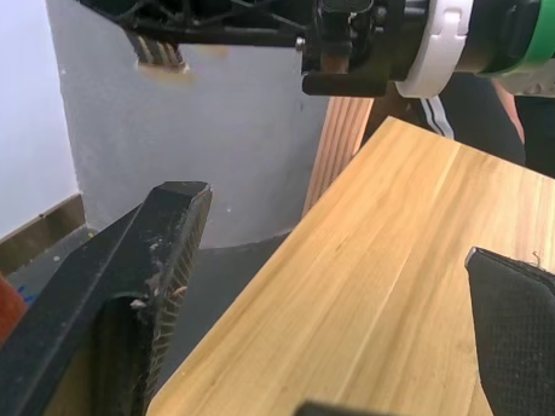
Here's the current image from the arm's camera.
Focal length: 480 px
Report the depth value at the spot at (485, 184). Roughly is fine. 18 inches
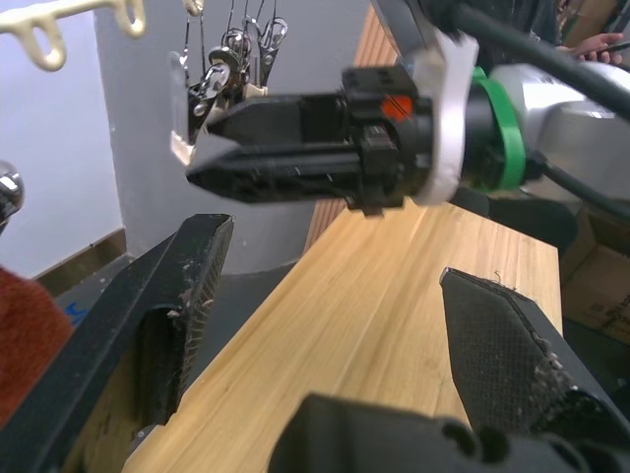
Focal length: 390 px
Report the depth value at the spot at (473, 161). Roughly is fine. 6 inches
